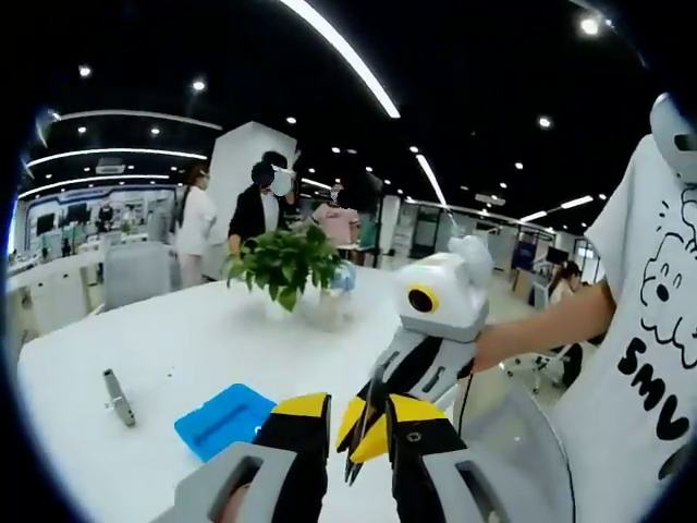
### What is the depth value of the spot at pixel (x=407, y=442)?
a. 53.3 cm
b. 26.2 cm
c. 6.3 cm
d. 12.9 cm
c

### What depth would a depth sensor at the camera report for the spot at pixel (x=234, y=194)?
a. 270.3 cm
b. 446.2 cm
a

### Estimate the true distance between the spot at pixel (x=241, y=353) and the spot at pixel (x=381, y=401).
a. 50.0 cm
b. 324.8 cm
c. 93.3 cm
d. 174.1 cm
a

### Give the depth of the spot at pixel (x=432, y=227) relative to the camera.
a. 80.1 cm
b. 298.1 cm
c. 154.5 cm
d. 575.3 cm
d

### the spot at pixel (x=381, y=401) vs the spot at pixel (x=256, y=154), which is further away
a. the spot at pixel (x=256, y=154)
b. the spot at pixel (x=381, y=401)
a

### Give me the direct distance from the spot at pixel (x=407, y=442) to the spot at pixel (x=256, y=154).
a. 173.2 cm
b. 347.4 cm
b

